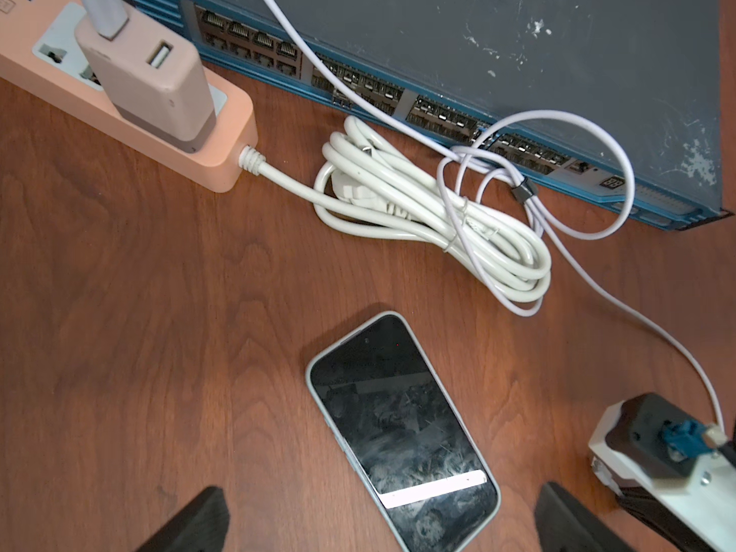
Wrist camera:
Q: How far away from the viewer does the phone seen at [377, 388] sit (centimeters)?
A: 21.5 cm.
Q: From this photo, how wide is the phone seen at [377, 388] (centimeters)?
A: 7.4 cm.
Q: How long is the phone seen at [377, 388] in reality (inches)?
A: 6.0 in.
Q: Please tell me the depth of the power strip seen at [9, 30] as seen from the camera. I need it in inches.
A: 6.4 in.
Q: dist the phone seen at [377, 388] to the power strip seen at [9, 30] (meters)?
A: 0.252 m.
